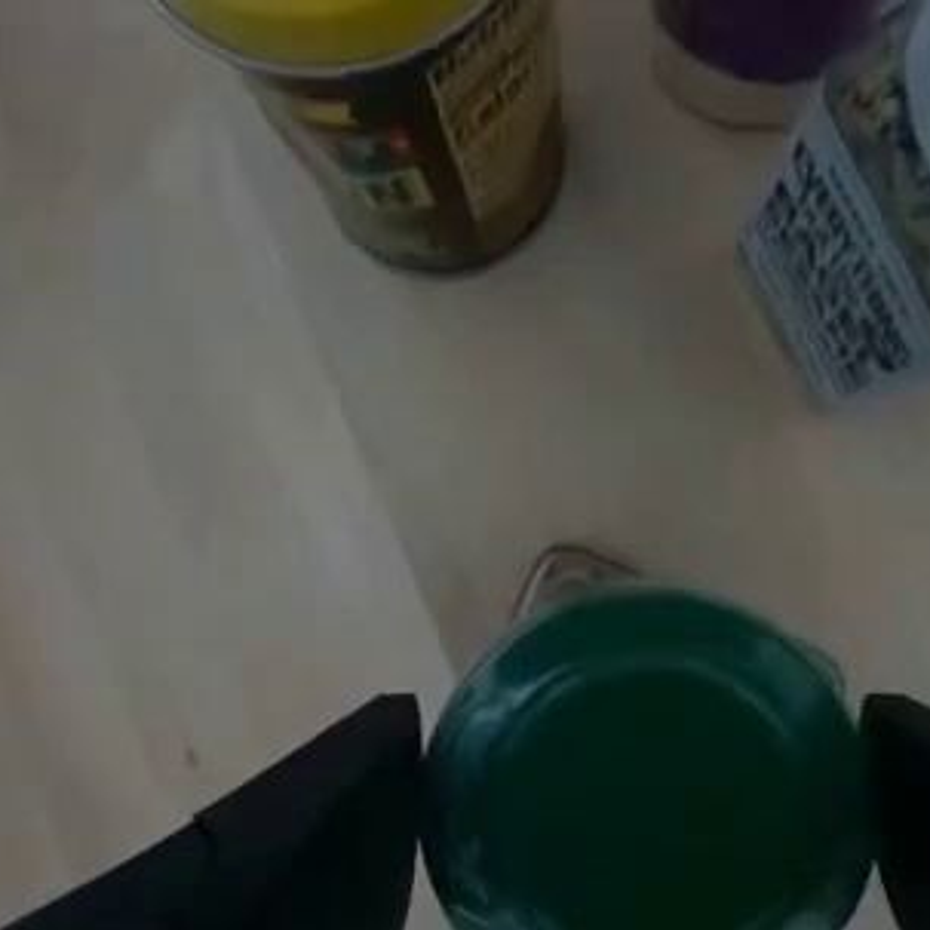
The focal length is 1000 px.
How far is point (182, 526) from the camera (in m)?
0.351
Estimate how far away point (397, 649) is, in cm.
34.9
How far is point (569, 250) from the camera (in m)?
0.192
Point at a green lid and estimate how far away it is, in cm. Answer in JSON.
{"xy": [646, 781], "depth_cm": 8.7}
